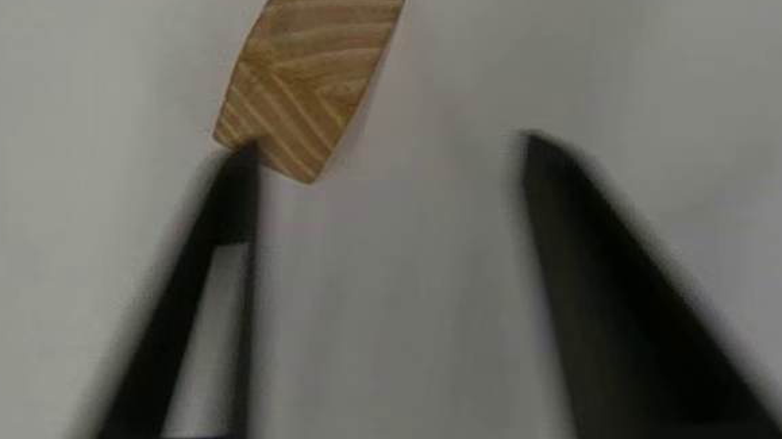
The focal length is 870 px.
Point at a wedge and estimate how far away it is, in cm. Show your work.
Location: (311, 58)
Edges: (248, 32), (368, 92)
Apparent size = √((368 − 248)² + (92 − 32)²) = 134 px
Physical size ≈ 2.6 cm
Depth = focal length × physical size ÷ apparent size = 870 × 2.6 ÷ 134 = 16.9 cm
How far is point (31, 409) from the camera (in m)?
0.22
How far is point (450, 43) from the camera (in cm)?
18.6
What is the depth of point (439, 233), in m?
0.20
